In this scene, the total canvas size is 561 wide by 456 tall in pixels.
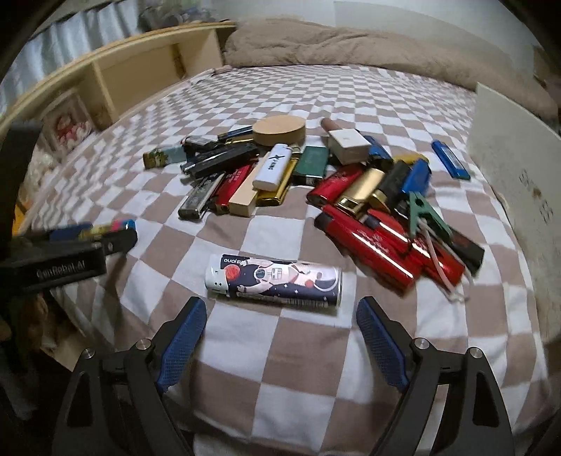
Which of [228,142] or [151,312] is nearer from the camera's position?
[151,312]

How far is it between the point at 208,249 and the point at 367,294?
0.108m

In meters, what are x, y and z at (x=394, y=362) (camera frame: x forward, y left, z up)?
(0.062, -0.041, -0.044)

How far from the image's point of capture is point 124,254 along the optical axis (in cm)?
14.9

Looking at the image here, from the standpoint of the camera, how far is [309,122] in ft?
0.955

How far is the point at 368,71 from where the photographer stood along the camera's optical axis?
618 millimetres

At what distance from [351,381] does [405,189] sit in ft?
0.479

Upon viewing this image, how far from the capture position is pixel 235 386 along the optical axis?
0.092 m

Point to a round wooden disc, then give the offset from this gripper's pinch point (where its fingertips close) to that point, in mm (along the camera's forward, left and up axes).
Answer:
(278, 129), offset (99, 6, 166)

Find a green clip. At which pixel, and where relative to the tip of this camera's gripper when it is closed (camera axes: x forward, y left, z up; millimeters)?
[426,214], offset (-7, -96, 55)

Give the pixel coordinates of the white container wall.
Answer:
(508, 158)

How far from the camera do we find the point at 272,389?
0.294ft

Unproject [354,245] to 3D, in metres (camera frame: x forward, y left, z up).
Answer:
(0.129, -0.044, -0.002)

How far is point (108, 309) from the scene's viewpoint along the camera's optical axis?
0.396 feet

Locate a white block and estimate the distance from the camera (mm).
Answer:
(349, 145), 183 mm

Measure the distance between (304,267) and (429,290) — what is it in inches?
3.10

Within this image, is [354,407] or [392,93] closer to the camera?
[354,407]

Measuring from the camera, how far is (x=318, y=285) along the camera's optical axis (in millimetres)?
112

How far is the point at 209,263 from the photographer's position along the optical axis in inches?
5.06

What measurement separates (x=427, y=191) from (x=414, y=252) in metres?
0.091

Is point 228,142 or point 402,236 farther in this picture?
point 228,142
